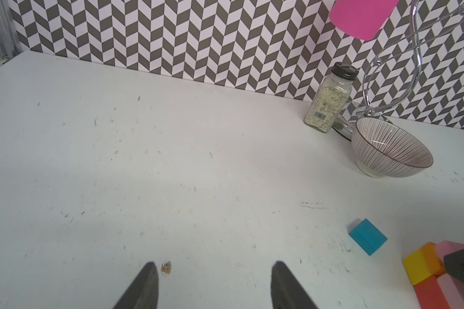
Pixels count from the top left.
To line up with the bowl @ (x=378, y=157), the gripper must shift right.
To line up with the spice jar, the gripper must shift right.
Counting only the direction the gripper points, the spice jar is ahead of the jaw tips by thirty-five centimetres.
